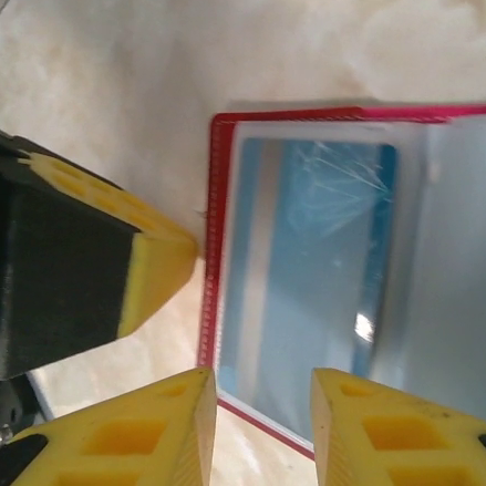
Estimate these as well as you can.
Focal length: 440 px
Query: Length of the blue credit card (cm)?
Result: I'd guess 8.9cm.
